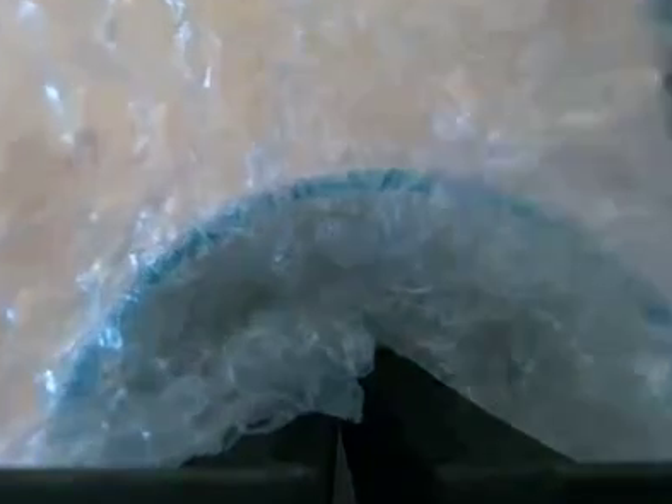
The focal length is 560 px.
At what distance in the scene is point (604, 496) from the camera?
36 millimetres

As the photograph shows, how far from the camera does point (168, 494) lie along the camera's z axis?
3.3cm

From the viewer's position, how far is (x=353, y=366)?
0.281 feet

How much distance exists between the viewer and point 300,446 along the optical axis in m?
0.06

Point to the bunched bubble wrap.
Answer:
(293,375)

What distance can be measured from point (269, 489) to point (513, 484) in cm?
2.1

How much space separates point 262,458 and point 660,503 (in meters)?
0.04

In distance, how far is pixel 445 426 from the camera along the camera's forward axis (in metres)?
0.07

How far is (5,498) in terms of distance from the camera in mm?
32

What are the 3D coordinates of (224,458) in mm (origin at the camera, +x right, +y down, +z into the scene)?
(-11, 21, 56)

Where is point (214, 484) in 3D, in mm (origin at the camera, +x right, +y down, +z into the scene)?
(-7, 14, 33)

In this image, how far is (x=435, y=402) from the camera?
73 millimetres

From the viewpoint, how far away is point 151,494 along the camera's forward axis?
33mm
